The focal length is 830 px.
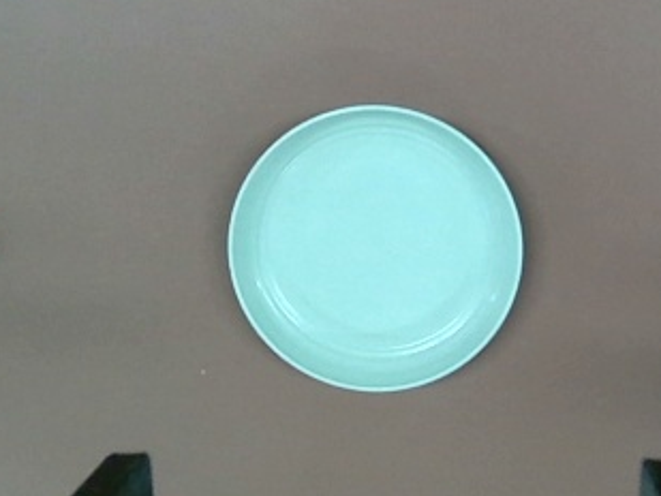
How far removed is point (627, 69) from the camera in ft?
1.740

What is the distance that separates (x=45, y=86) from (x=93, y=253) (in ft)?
0.397

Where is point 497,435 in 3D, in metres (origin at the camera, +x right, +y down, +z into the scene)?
(0.123, 0.137, 0.607)

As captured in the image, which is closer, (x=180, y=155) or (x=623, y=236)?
(x=623, y=236)

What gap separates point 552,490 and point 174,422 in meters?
0.284

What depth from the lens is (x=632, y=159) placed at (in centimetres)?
54.4

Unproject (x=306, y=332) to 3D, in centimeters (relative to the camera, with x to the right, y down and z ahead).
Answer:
(-1.5, 5.8, 60.0)

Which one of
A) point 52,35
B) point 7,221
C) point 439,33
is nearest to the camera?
point 439,33

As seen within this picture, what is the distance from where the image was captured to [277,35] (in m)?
0.564

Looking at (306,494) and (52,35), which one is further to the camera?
(306,494)

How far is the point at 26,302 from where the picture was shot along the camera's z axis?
64.0cm

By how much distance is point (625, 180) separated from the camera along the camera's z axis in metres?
0.548

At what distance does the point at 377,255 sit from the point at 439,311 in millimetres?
59

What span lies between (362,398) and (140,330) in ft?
0.551

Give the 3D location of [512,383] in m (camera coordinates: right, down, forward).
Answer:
(0.132, 0.098, 0.596)

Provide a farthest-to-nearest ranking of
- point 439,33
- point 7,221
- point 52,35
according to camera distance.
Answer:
point 7,221
point 52,35
point 439,33

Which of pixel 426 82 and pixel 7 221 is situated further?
pixel 7 221

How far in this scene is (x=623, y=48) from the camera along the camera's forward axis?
52.8 cm

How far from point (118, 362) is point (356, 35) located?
0.965ft

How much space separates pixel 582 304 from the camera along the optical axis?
574 mm

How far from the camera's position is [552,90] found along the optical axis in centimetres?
54.2

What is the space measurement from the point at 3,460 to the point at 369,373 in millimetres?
289

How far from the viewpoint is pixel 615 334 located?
22.64 inches
